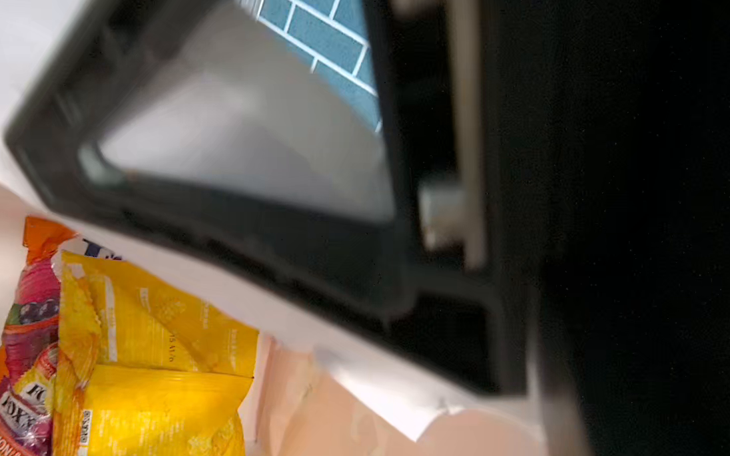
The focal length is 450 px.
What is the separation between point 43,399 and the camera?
0.593 ft

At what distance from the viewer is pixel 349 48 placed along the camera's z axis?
2.042 ft

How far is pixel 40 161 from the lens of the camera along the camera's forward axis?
63 mm

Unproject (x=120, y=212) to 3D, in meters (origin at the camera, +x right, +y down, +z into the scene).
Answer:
(-0.039, -0.002, 0.066)

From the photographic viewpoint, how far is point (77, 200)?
66mm

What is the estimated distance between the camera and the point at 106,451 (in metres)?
0.178

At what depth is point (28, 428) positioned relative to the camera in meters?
0.183

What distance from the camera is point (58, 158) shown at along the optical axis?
6.2 centimetres

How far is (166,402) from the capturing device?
0.195 m

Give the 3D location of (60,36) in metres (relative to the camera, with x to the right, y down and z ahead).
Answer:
(-0.037, -0.022, 0.052)

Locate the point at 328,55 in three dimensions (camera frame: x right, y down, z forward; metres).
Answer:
(-0.056, -0.213, 0.637)

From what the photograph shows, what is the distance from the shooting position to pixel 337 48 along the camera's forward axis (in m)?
0.629
